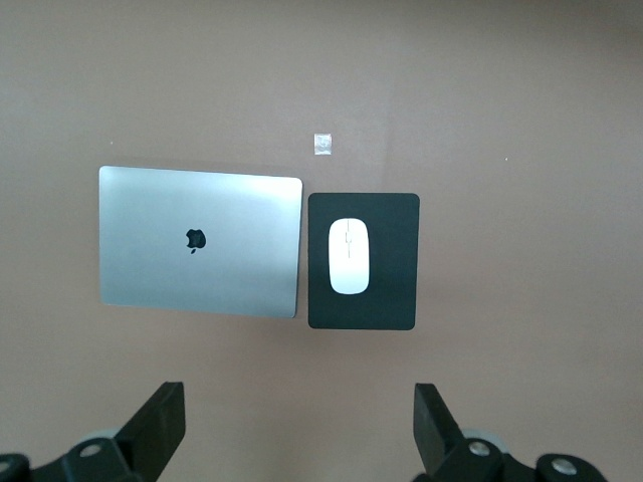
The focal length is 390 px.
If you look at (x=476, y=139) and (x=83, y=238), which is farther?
(x=83, y=238)

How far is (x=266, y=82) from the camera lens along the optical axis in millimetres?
555

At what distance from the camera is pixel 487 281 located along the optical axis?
22.87 inches

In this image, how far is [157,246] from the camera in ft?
1.92

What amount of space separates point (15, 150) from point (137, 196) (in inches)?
7.89

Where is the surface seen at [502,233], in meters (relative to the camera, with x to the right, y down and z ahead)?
(0.262, -0.018, 0.570)

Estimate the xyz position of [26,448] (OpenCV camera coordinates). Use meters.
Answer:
(-0.498, 0.340, 0.648)

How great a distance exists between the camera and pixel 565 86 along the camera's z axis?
0.54 metres

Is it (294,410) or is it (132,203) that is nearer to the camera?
(132,203)

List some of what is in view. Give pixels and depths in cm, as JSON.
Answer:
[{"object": "laptop", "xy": [199, 241], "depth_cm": 58.0}, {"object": "small pale scrap", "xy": [322, 145], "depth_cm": 56.3}]

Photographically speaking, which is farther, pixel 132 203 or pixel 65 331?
pixel 65 331

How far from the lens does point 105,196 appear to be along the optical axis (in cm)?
58.1

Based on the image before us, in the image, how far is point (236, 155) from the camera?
0.57 m

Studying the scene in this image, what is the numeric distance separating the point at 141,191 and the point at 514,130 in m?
0.55

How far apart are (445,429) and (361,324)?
486mm

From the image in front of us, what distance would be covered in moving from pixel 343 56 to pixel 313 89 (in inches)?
2.40

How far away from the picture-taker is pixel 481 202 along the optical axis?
0.57 m

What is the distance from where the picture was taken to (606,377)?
1.945 feet
